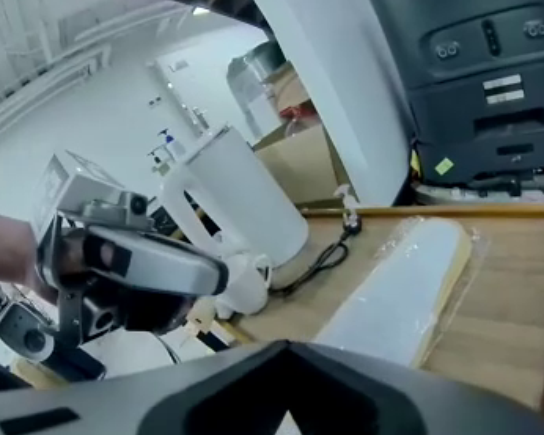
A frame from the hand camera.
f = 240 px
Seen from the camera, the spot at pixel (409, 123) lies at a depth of 94 cm.
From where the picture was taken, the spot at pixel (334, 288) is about 32 cm away.
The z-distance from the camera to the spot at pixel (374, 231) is 36 cm.
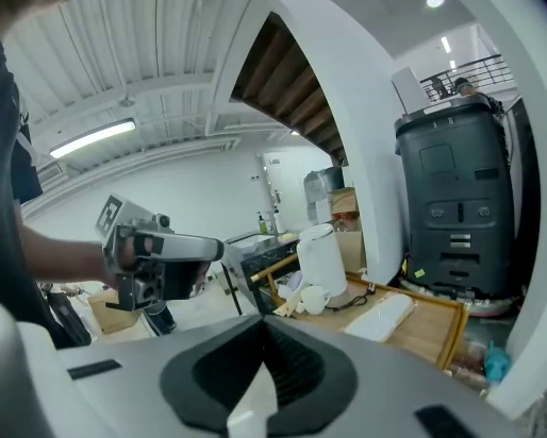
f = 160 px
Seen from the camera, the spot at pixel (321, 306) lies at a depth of 49 cm.
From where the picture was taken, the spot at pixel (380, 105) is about 100 cm away.
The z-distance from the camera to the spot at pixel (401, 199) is 100 cm.
